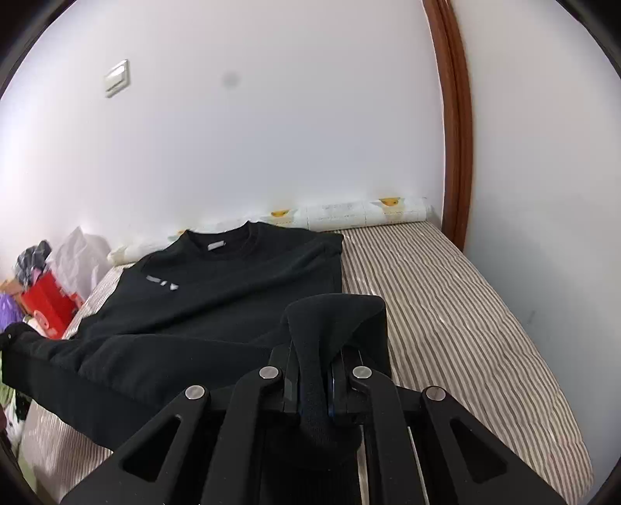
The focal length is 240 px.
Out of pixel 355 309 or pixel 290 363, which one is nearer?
pixel 290 363

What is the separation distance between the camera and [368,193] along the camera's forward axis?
52.8 cm

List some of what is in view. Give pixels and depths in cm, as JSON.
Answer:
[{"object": "striped bed", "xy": [446, 295], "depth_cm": 32.0}, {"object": "rolled printed cover", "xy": [365, 214], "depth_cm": 50.0}]

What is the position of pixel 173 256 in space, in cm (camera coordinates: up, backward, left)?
(1.5, -45.6, 30.9)

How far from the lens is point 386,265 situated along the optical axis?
1.301 feet

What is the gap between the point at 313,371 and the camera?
0.084m

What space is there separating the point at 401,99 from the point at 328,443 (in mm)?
583

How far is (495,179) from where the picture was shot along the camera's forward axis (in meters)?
0.364

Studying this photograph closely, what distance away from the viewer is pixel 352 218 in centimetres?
50.2

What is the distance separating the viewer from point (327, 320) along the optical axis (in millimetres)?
109

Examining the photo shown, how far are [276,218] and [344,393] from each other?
465 millimetres

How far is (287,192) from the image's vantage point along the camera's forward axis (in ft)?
1.691

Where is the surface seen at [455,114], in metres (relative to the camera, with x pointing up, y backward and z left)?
(0.338, -0.393, -0.319)

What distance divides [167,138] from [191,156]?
83 mm

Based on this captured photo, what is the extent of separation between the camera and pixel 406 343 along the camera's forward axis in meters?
0.262

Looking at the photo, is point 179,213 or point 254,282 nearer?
point 254,282

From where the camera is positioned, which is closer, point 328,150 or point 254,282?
point 254,282

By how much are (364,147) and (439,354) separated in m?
0.434
